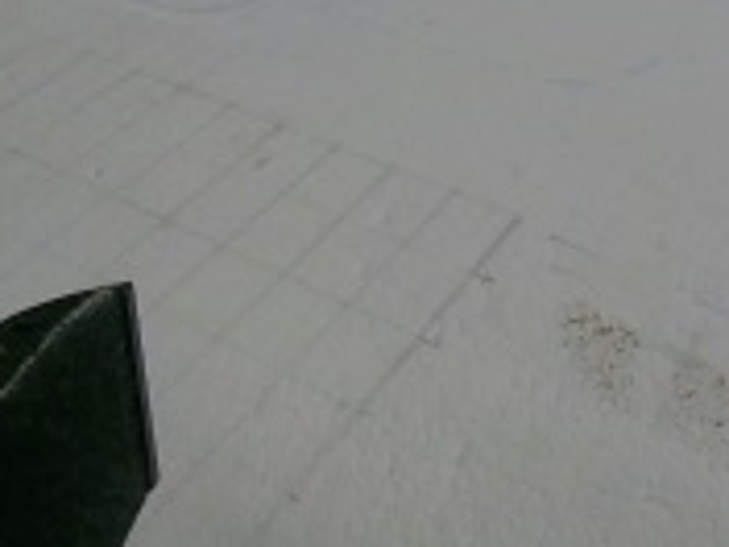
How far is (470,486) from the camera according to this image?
175 mm

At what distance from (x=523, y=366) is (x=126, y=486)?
0.390 feet

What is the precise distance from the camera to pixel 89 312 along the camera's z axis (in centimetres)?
8.5

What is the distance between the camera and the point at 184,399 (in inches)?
7.74

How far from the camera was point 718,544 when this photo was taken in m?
0.161

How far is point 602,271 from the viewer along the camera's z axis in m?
0.214

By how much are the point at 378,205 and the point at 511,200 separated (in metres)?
0.035

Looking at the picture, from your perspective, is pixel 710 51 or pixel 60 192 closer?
pixel 60 192

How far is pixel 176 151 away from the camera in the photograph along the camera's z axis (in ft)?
0.853

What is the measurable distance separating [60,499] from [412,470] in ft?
0.356

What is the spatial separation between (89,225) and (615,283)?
0.439 feet

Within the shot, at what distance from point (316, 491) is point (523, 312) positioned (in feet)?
0.210

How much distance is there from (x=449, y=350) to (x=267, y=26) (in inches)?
6.03

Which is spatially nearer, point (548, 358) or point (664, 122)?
point (548, 358)

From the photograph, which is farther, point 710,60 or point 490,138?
point 710,60

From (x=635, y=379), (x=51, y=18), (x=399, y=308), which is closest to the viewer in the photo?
(x=635, y=379)

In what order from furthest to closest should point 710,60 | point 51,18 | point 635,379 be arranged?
point 51,18
point 710,60
point 635,379

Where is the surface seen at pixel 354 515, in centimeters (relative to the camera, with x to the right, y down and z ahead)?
(-0.2, 4.6, 17.3)

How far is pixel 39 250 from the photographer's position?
234 millimetres

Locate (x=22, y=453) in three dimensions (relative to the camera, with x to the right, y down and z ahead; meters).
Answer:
(-0.027, 0.014, 0.074)

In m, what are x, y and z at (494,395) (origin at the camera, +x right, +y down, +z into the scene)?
(0.028, 0.026, 0.190)

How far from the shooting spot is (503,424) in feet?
0.605

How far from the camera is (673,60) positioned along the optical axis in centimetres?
27.7
